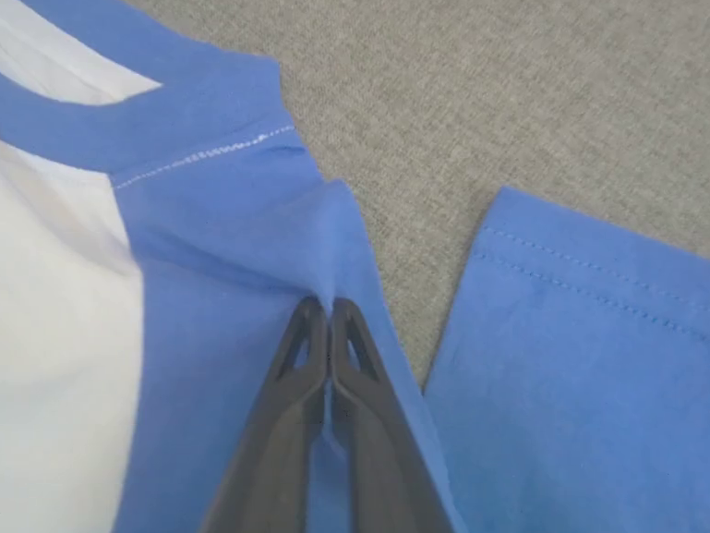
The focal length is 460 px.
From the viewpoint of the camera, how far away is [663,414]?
11.7 centimetres

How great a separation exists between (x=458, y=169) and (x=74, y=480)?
131 mm

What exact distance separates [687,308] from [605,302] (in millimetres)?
20

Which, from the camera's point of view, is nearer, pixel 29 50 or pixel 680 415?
pixel 680 415

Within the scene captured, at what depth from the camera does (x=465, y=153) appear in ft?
0.431

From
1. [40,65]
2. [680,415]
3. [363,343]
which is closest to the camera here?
[363,343]

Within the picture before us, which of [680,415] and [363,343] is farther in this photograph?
[680,415]

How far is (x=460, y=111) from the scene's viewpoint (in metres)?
0.135

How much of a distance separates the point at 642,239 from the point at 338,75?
0.095 metres

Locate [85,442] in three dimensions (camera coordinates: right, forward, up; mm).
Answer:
(-71, 113, -47)

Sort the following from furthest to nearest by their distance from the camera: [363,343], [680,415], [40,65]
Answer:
[40,65], [680,415], [363,343]

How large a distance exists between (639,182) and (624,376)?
0.053 m

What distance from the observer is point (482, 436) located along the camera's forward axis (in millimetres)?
115

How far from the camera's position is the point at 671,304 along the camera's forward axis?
122mm

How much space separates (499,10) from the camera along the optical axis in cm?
14.3

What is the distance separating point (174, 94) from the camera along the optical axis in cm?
13.3

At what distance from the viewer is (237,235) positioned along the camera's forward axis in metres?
0.120

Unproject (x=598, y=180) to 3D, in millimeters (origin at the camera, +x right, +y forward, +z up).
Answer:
(66, 131, 23)

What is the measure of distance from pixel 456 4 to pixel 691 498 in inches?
5.80

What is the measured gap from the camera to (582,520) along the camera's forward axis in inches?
4.36

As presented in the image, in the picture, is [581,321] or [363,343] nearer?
[363,343]

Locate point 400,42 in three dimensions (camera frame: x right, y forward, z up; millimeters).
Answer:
(14, 139, 68)

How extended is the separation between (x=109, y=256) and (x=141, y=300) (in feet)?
0.055
